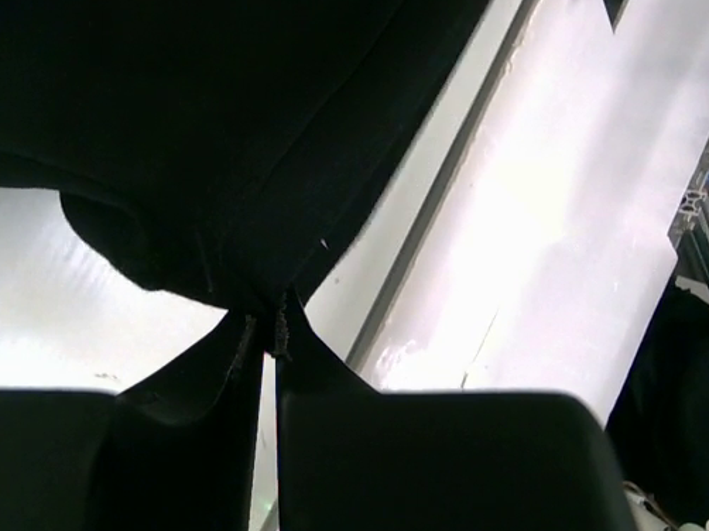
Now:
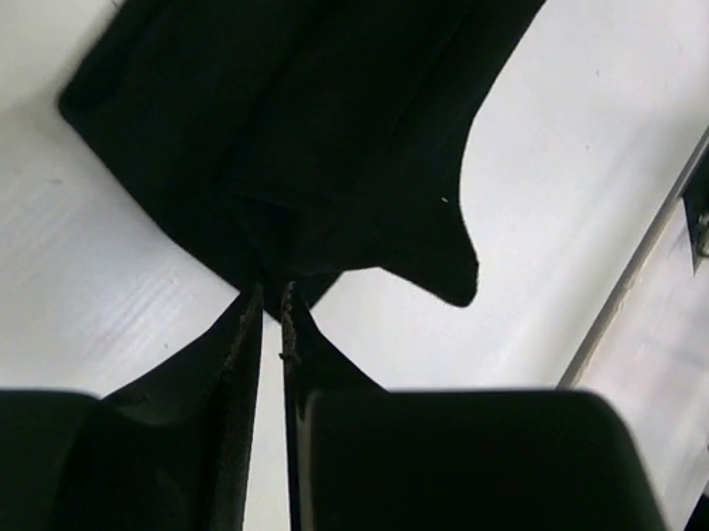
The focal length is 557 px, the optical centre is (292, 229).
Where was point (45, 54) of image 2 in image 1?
out of view
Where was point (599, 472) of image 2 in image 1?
on the gripper
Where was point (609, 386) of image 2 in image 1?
[514, 167]
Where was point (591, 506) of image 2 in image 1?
on the gripper
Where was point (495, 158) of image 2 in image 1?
out of view
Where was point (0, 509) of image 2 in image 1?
on the gripper
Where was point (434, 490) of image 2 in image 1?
on the gripper
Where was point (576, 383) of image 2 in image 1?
[464, 163]
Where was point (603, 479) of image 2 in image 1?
on the gripper
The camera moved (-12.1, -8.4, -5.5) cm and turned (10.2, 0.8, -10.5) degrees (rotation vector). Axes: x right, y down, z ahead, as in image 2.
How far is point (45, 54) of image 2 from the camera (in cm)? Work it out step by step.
Match in image 1: out of view, so can't triangulate
Depth ≈ 18.1 cm
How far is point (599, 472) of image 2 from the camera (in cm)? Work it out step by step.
Match in image 1: it moves with the camera, so can't triangulate
Depth ≈ 3.1 cm
